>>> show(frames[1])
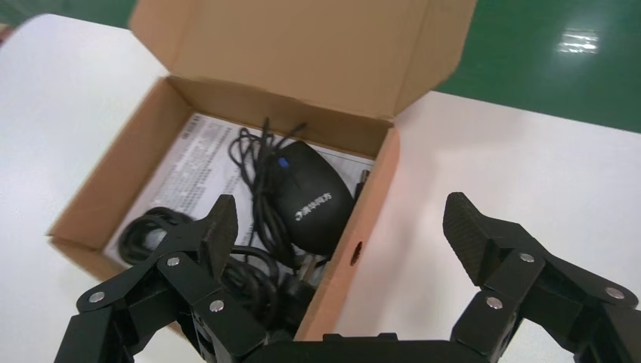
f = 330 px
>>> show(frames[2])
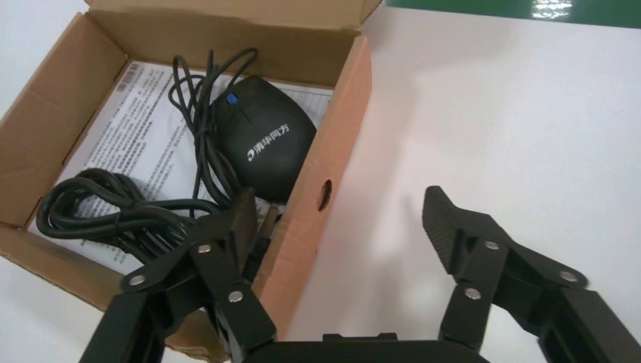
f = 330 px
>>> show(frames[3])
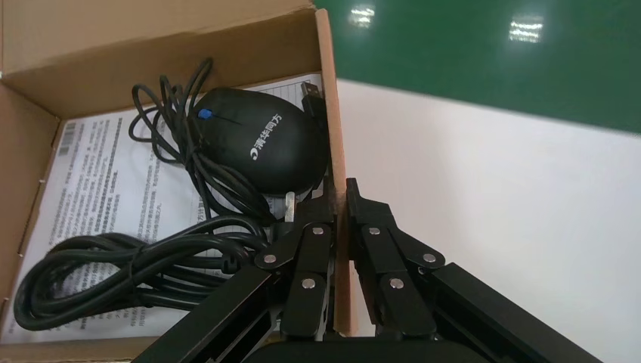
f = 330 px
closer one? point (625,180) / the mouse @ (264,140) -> the mouse @ (264,140)
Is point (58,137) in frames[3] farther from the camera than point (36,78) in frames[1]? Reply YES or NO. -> NO
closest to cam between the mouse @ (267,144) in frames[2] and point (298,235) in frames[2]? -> point (298,235) in frames[2]
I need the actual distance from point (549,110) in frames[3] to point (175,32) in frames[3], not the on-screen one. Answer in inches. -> 11.8 inches
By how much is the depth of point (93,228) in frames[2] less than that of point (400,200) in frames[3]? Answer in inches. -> 2.5 inches
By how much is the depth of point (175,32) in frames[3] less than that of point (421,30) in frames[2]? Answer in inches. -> 1.6 inches
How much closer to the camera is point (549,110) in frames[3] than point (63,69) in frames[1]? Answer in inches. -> 7.6 inches
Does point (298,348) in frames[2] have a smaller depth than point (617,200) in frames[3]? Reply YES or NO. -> YES
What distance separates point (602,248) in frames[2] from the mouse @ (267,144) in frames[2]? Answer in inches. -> 7.6 inches
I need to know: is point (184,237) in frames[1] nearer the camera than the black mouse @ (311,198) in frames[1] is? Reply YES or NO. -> YES
